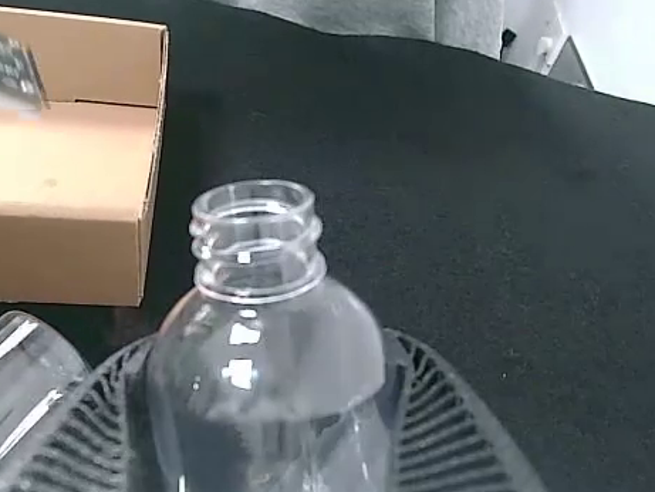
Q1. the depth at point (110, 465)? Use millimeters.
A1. about 94 mm

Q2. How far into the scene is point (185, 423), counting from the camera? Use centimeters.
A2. about 10.6 cm

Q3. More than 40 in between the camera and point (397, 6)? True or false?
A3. false

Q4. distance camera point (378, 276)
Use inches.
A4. about 11.7 in

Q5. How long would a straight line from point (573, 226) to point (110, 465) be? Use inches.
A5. about 11.3 in

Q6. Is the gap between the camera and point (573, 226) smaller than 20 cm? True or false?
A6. false

